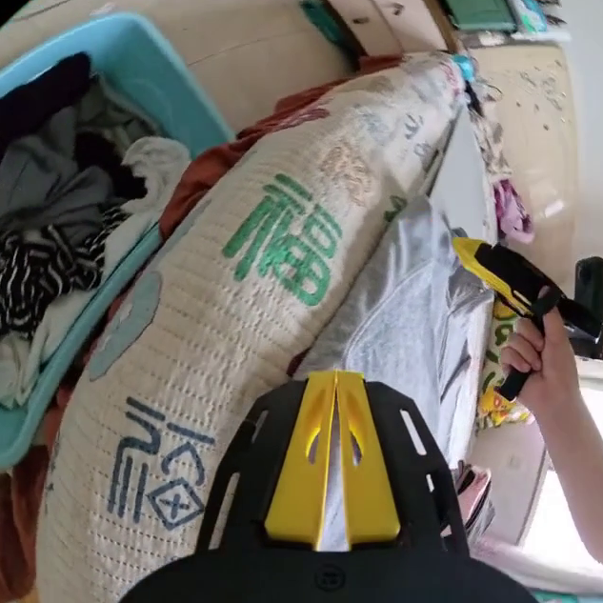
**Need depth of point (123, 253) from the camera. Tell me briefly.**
The depth of point (123, 253) is 337 mm.

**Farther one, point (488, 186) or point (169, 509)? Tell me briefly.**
Comparing how far point (488, 186) and point (169, 509) are from the camera, the farther is point (488, 186).

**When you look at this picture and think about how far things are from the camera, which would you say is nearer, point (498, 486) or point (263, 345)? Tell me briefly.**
Of point (498, 486) and point (263, 345), the camera is closer to point (263, 345).

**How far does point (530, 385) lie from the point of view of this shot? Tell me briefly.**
Looking through the camera, point (530, 385) is about 200 mm away.

